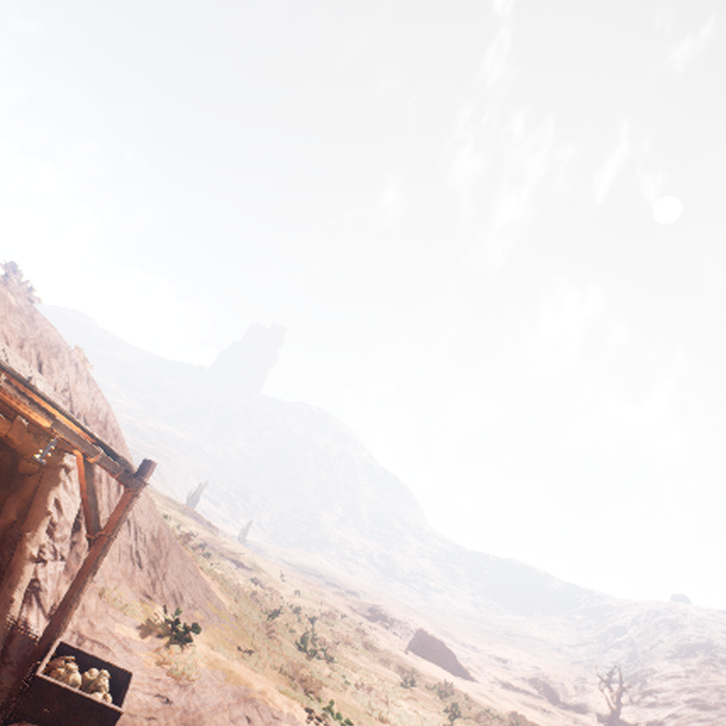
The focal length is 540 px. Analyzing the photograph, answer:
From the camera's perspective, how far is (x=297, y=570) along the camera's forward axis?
7068cm

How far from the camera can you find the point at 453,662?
49678 millimetres

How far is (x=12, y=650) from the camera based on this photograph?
31.0 ft

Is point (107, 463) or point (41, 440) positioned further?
point (41, 440)

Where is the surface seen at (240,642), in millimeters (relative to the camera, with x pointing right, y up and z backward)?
(-3422, -7827, -14671)

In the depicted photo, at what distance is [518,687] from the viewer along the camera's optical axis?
56819mm

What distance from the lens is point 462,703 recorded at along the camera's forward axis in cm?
3166

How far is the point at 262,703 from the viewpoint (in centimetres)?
1046

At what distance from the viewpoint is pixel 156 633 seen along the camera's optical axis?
11775 millimetres

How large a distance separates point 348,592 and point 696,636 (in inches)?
1787

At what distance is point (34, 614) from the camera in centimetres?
1007

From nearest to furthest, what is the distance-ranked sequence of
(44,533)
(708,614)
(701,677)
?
1. (44,533)
2. (701,677)
3. (708,614)

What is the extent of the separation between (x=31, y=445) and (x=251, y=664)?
24.5 feet

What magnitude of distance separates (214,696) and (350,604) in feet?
175

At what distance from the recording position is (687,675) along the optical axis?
58.3 metres

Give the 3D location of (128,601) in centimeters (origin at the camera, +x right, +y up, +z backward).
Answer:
(-543, -557, -1225)

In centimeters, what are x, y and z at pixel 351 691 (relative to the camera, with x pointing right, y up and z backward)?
(-37, -1093, -1735)

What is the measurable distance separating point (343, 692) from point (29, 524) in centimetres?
1082

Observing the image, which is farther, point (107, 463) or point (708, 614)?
point (708, 614)

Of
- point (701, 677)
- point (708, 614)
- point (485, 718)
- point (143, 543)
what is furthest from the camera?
point (708, 614)

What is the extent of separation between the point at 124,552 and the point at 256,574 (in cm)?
3358

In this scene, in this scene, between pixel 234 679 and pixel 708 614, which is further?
pixel 708 614

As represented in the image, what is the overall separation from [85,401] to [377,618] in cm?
5203
